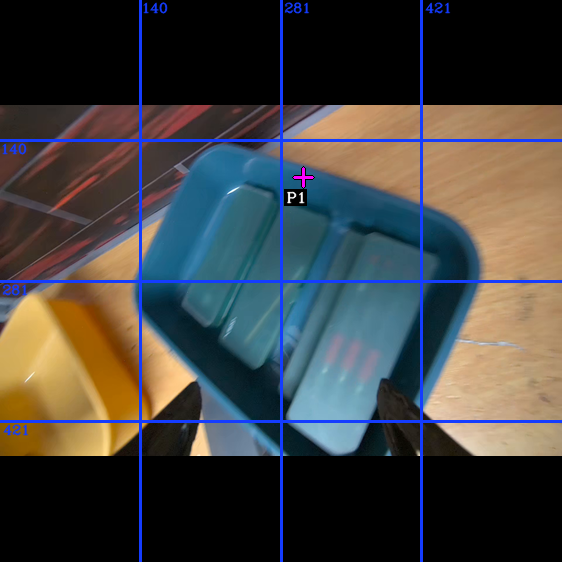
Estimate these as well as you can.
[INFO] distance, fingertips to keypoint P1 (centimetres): 20.5
